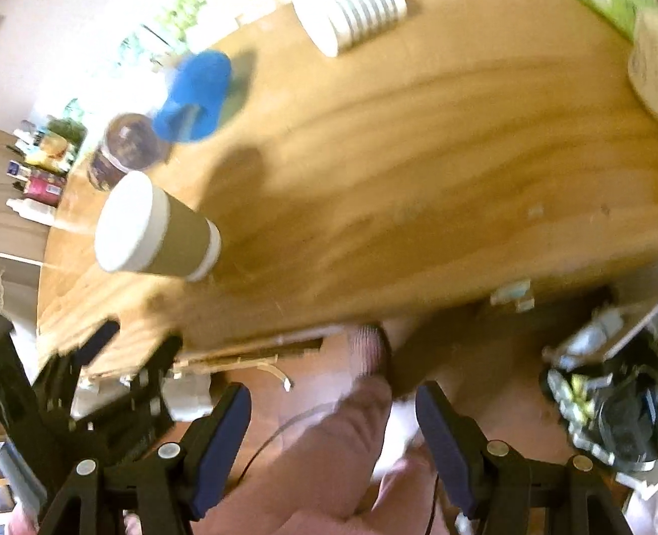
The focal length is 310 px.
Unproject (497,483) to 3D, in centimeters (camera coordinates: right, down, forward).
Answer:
(4.2, 5.2, 5.4)

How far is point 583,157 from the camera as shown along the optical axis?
15.2 centimetres

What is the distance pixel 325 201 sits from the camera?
0.215 m

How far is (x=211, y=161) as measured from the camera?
275mm

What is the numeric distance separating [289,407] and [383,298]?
2.974 ft

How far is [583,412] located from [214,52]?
33.19 inches

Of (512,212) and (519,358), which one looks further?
(519,358)

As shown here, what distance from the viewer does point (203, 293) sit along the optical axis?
23.9 cm

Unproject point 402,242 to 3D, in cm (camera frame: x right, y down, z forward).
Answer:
(4.5, -1.6, 18.7)

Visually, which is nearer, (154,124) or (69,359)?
(69,359)

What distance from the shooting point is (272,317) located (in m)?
0.209

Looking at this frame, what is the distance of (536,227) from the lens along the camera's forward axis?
15.8 centimetres

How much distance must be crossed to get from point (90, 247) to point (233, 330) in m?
0.319

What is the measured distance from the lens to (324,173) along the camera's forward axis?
221 millimetres

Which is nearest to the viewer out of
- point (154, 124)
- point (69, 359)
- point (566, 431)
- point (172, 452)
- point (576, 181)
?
point (172, 452)

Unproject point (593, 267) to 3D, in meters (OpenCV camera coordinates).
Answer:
(0.167, -0.006, 0.145)

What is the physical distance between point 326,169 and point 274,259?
7.6cm

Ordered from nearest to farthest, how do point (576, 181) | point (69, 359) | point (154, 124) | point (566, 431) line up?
1. point (576, 181)
2. point (69, 359)
3. point (154, 124)
4. point (566, 431)

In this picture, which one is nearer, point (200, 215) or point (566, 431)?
point (200, 215)

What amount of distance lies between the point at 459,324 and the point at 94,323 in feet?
2.815

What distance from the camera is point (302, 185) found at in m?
0.225

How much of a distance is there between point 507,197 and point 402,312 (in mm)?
101

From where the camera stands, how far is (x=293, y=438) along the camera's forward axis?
3.050 ft
